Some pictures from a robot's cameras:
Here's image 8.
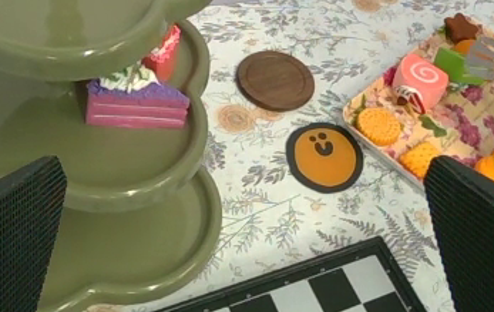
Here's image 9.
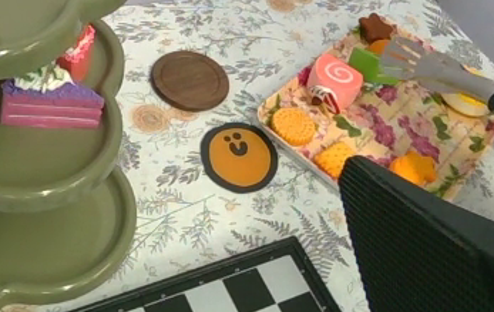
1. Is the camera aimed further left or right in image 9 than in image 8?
right
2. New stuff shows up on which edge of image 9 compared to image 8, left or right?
right
